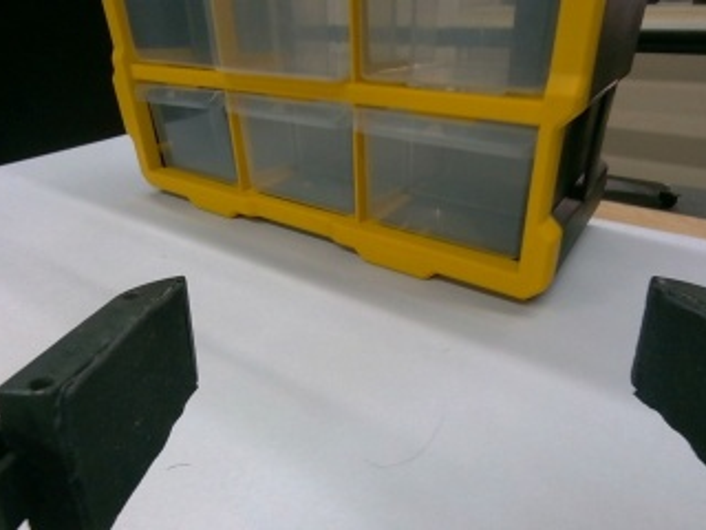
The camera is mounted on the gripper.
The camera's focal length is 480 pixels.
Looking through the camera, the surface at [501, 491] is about 18.1 cm away.
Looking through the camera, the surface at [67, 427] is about 6.1 cm away.
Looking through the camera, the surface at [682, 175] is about 124.5 cm away.
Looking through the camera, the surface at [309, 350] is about 26.1 cm away.
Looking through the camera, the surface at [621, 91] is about 124.0 cm away.
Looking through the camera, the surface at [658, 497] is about 17.5 cm away.
